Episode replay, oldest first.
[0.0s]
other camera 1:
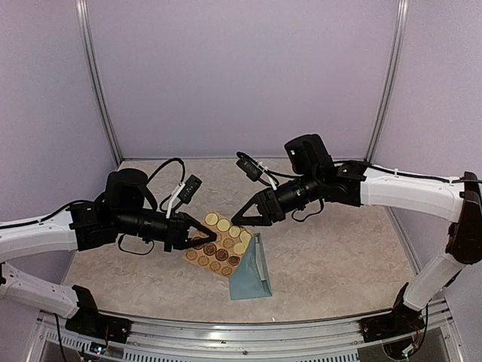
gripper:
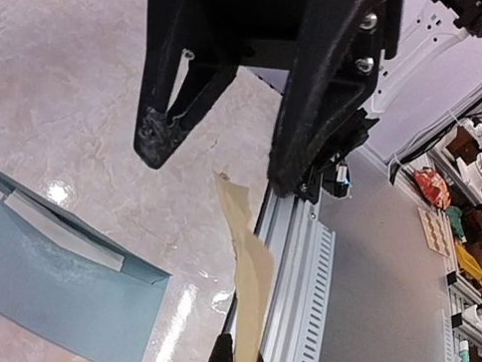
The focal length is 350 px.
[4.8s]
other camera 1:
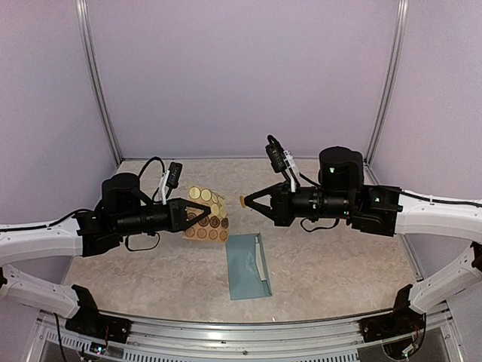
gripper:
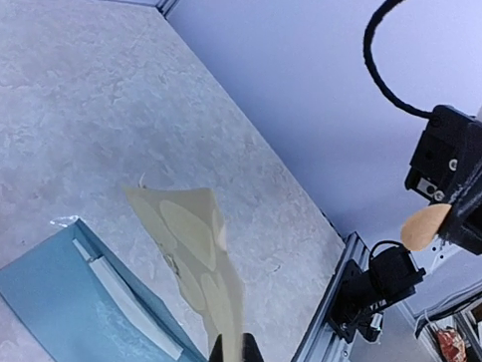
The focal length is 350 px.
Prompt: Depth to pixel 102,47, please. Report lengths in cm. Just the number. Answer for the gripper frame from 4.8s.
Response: 52.8

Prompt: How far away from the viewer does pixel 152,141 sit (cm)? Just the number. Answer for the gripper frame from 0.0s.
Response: 11.3

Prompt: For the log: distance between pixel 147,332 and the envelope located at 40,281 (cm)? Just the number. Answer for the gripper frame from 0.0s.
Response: 10.7

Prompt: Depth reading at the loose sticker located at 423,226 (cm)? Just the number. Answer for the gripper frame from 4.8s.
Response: 12.8

